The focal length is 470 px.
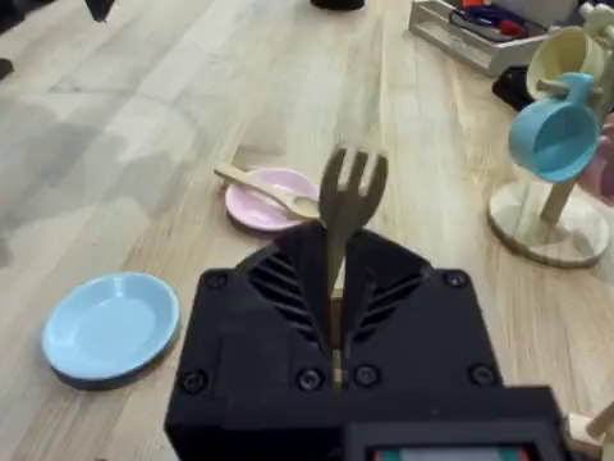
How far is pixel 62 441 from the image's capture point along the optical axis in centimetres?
25.7

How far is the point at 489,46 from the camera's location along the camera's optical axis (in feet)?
1.902

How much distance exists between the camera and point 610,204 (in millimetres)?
349

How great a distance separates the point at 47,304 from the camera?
32.1 cm

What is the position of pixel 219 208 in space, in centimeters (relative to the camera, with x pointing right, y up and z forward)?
(-7.3, 1.9, 39.7)

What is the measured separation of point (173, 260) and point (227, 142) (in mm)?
160

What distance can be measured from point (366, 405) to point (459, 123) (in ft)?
1.543

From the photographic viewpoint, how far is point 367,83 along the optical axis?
0.575 meters

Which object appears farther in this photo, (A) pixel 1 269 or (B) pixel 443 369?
(A) pixel 1 269

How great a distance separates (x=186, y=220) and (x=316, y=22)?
18.52 inches

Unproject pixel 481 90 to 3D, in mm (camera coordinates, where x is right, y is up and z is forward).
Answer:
(220, 177, 576)

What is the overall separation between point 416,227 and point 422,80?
282 millimetres

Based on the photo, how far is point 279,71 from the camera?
0.588m

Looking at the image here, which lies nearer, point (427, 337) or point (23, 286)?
point (427, 337)

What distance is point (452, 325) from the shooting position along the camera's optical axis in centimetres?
12.5

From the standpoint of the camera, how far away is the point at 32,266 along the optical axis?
0.345 m

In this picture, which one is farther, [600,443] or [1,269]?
[1,269]
